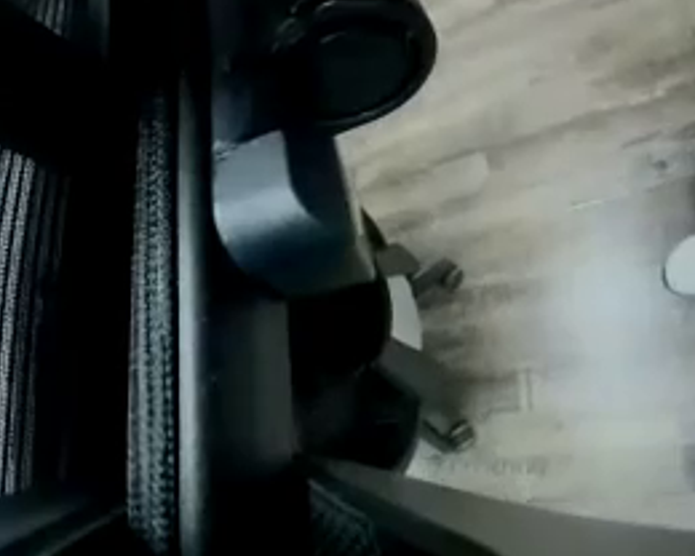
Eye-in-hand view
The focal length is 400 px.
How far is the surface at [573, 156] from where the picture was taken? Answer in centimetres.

91

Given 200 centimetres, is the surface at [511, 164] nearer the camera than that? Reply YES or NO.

YES

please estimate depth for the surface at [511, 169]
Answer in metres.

0.99

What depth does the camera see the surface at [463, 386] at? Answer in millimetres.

973

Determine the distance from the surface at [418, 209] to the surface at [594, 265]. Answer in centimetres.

45

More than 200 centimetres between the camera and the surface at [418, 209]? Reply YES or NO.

NO

